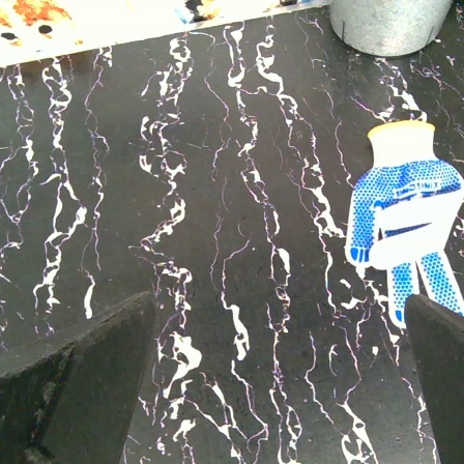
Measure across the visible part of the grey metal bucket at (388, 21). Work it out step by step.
Actual size ≈ 12.8 cm
Edge pixels: (332, 28), (440, 28)
Size in pixels = 440 - 332 = 108 px
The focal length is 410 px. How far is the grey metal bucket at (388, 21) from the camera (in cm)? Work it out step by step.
Distance = focal length × actual size / size in pixels = 410 × 12.8 / 108 = 48.6 cm
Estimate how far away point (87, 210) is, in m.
0.438
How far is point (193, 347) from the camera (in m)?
0.379
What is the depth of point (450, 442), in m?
0.111
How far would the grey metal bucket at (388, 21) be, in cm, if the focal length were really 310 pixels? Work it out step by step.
Distance = focal length × actual size / size in pixels = 310 × 12.8 / 108 = 36.7 cm
